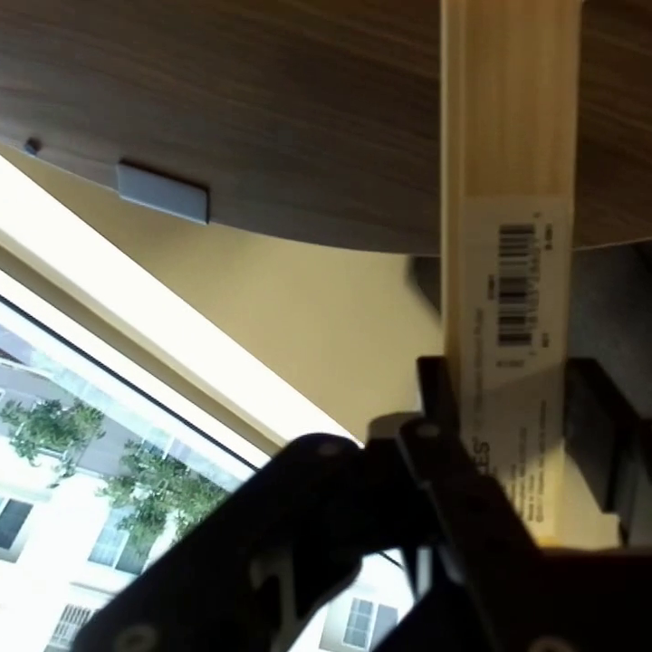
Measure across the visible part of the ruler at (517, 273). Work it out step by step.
Physical size ≈ 2.9 cm
Opposite edges: (443, 278), (570, 270)
Size in the image = √((570 − 443)² + (278 − 270)²) = 127 px
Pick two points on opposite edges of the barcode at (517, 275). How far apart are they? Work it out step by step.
Physical size ≈ 2.9 cm
Opposite edges: (516, 346), (518, 225)
Size in the image = √((518 − 516)² + (346 − 225)²) = 121 px
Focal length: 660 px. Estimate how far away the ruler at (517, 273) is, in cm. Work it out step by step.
Distance from the camera = focal length × physical size / size in the image = 660 × 2.9 / 127 = 15.1 cm
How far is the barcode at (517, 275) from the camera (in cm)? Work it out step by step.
Distance from the camera = focal length × physical size / size in the image = 660 × 2.9 / 121 = 15.8 cm
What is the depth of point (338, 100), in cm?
29.7
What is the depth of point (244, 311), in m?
0.859
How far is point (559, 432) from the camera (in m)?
0.164
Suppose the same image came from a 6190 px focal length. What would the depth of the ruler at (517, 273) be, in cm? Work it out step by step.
Distance from the camera = focal length × physical size / size in the image = 6190 × 2.9 / 127 = 141.3 cm
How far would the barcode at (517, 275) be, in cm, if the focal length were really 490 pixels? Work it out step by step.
Distance from the camera = focal length × physical size / size in the image = 490 × 2.9 / 121 = 11.7 cm
